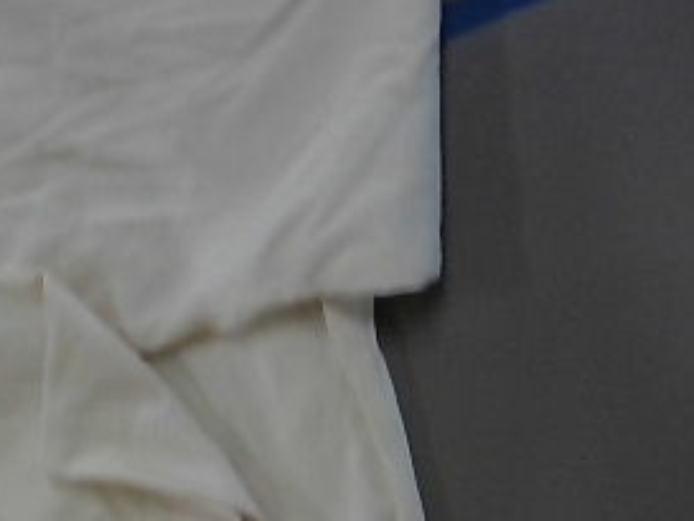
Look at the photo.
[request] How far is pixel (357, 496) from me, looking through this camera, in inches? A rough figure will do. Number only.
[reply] 13
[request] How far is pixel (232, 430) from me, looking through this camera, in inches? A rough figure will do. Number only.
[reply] 14
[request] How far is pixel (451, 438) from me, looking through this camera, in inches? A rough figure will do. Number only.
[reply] 13
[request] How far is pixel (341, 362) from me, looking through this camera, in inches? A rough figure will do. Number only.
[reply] 13
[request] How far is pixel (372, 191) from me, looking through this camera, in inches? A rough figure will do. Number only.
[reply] 13
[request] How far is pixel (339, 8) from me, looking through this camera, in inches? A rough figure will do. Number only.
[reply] 13
